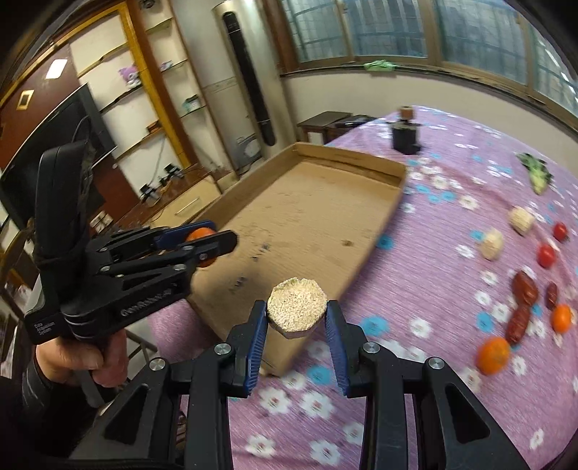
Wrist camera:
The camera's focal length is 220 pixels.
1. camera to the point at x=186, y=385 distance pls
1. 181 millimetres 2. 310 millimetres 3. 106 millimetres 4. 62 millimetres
4.
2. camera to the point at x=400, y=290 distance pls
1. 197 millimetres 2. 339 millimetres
1.
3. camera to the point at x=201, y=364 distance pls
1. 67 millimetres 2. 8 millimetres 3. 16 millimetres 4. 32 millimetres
1.
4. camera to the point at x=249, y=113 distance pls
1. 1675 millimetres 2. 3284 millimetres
1.
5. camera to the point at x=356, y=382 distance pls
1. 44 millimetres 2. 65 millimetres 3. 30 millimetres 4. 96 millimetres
2.
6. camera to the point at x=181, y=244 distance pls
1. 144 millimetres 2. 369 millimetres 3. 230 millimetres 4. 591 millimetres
1.
